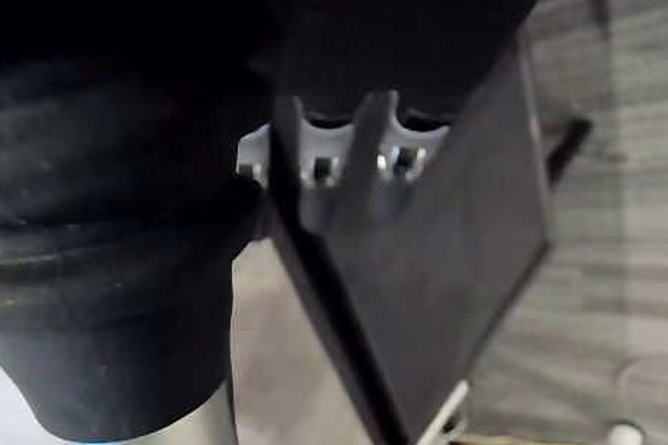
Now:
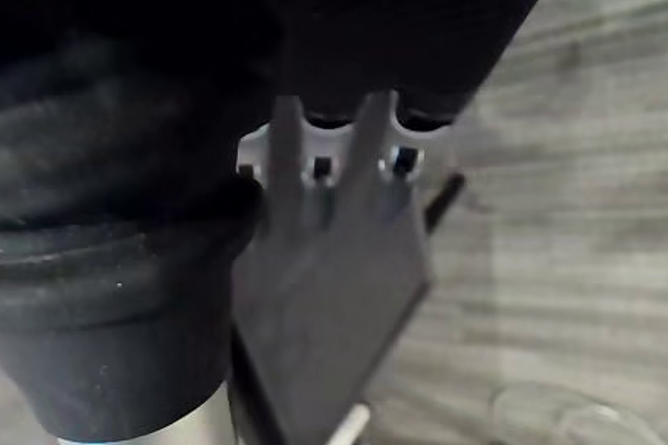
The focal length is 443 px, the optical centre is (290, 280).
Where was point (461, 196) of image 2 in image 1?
[587, 143]
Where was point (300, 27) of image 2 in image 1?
on the gripper
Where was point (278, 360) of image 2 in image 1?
[392, 323]
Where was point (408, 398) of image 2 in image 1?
[514, 371]
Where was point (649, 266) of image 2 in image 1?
out of view
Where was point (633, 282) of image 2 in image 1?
out of view
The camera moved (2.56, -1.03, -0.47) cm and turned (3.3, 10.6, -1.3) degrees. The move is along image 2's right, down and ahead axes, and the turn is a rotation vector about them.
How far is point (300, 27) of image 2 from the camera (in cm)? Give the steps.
In image 1: it moves with the camera, so can't triangulate
Depth by eye: about 7.2 cm
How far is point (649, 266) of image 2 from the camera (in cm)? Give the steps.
In image 1: out of view, so can't triangulate
Depth by eye: about 65.4 cm
